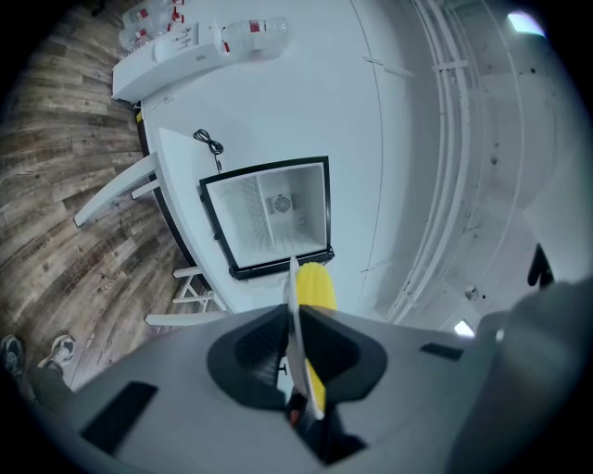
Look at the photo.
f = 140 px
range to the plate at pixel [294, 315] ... 4.1 inches.
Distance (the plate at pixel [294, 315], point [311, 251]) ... 21.5 inches.
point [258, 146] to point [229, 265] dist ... 25.4 inches.
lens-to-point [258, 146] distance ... 26.9 inches.
